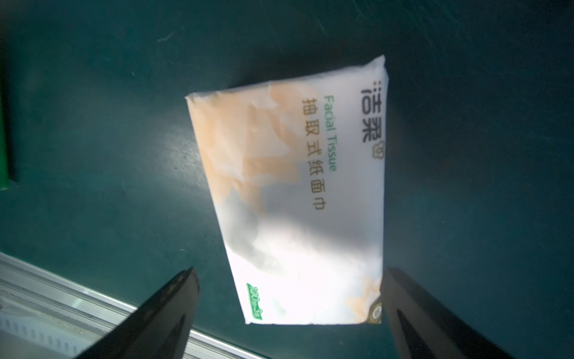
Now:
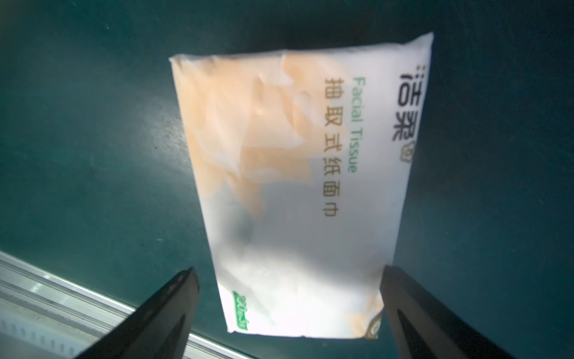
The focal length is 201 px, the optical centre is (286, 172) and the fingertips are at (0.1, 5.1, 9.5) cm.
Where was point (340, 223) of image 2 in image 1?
[328, 214]
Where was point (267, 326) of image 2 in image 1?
[278, 316]
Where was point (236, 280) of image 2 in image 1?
[249, 273]
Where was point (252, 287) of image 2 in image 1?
[262, 278]
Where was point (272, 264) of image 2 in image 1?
[276, 255]
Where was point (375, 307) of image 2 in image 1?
[373, 292]
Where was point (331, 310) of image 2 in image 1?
[332, 296]
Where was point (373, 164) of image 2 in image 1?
[350, 162]
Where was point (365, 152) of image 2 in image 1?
[341, 154]
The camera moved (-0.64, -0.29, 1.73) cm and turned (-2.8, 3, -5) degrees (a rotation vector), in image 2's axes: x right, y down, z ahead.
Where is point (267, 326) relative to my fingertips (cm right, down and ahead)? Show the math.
Same point in image 1: (278, 316)
Lens distortion: small
With the camera's turn undone = (278, 316) rotated by (2.8, -3, 5) degrees = (256, 301)
Shift in y = 301 − 326 = -25 px
Pixels from centre = 301 − 172 = 129 px
Depth = (focal length × move down − pixels from centre × move ahead) ÷ shift = (201 × (-0.29) − 129 × 1.73) ÷ (-25) = (-58.29 − 223.17) ÷ (-25) = -281.46 ÷ (-25) = 11.3 cm
Right of the camera ≈ -1.1 cm
Down from the camera ≈ 8.1 cm
Offset = (right, down, depth) − fingertips = (-1.1, 8.1, 11.3) − (0.1, 5.1, 9.5) = (-1.2, 3.0, 1.8) cm
Between the fingers? no
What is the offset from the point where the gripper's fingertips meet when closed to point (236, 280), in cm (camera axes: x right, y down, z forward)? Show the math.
Same point in image 1: (249, 273)
Lens distortion: small
With the camera's turn undone = (249, 273) rotated by (2.8, -3, 5) degrees = (231, 258)
Shift in y = 258 − 280 = -22 px
Pixels from centre = 258 − 172 = 86 px
Depth = (focal length × move down − pixels from centre × move ahead) ÷ shift = (201 × (-0.29) − 86 × 1.73) ÷ (-22) = (-58.29 − 148.78) ÷ (-22) = -207.07 ÷ (-22) = 9.4 cm
Right of the camera ≈ -2.3 cm
Down from the camera ≈ 4.7 cm
Offset = (right, down, depth) − fingertips = (-2.3, 4.7, 9.4) − (0.1, 5.1, 9.5) = (-2.4, -0.4, -0.1) cm
Between the fingers? maybe
